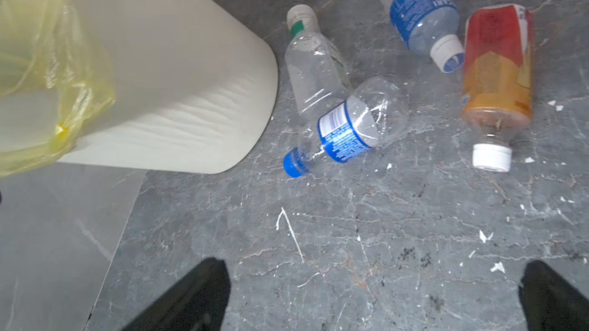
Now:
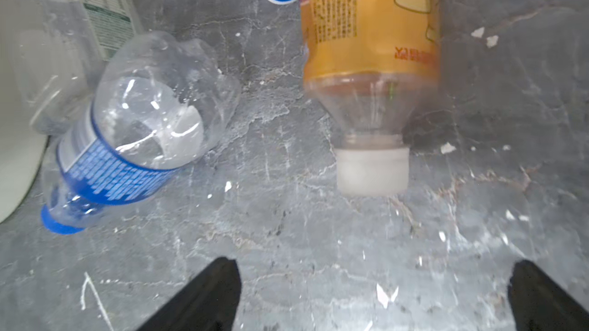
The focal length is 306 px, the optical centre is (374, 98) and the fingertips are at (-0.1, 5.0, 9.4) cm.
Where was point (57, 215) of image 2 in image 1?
[306, 161]
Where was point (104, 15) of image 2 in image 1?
[336, 62]
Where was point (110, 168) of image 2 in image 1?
[347, 138]
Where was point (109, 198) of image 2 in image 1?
[336, 156]
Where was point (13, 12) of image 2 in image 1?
[295, 55]
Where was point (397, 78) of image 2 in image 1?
[513, 114]
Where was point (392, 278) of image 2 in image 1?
[489, 227]
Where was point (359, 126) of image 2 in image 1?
[488, 135]
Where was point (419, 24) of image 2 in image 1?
[525, 93]
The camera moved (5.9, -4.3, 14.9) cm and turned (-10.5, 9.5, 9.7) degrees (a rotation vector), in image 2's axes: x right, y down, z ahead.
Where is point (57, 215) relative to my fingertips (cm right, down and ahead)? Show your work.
Same point in image 1: (306, 161)
Lens distortion: small
Corrected for the turn = (306, 161) rotated by (10.5, -9.5, -9.7) degrees = (260, 121)
Disparity in x = 260 − 57 = 203 px
Pixels from centre = 260 − 374 = -114 px
Depth = (focal length × move right − pixels from centre × move ahead) / disparity = (306 × 5.9 − (-114) × 14.9) / 203 = (1805.4 − (-1698.6)) / 203 = 3504 / 203 = 17.3 cm
Right of the camera ≈ -17.9 cm
Down from the camera ≈ 6.2 cm
From the fingertips = (right, down, depth) − fingertips = (-17.9, 6.2, 17.3) − (-0.1, 5.0, 9.4) = (-17.8, 1.2, 7.9) cm
If I closed now, would that point be between the fingertips? no
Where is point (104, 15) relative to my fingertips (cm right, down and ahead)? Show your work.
Same point in image 1: (336, 62)
Lens distortion: small
Corrected for the turn = (336, 62) rotated by (10.5, -9.5, -9.7) degrees = (269, 13)
Disparity in x = 269 − 104 = 165 px
Pixels from centre = 269 − 374 = -105 px
Depth = (focal length × move right − pixels from centre × move ahead) / disparity = (306 × 5.9 − (-105) × 14.9) / 165 = (1805.4 − (-1564.5)) / 165 = 3369.9 / 165 = 20.4 cm
Right of the camera ≈ -18.0 cm
Down from the camera ≈ -5.2 cm
From the fingertips = (right, down, depth) − fingertips = (-18.0, -5.2, 20.4) − (-0.1, 5.0, 9.4) = (-17.9, -10.2, 11.0) cm
If I closed now, would that point be between the fingertips? no
